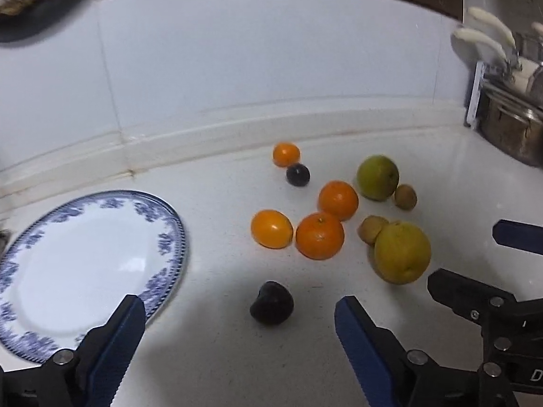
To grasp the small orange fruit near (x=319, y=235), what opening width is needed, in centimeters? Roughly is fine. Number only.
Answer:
4
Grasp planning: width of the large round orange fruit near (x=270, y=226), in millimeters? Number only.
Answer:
36
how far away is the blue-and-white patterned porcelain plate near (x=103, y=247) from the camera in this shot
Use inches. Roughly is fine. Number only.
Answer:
10
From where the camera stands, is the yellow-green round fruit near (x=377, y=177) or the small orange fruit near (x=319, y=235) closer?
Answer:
small orange fruit
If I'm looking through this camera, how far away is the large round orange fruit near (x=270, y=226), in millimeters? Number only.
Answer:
240
